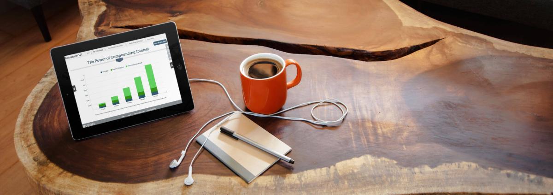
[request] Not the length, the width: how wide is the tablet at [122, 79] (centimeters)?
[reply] 21.4 cm
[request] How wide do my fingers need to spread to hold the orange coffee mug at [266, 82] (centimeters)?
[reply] 10.3 cm
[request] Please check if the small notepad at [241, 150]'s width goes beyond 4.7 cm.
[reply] Yep
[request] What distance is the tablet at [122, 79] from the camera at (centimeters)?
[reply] 92.9 cm
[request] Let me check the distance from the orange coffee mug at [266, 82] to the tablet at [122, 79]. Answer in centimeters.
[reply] 24.4 cm
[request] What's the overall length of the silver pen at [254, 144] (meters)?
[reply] 0.134 m
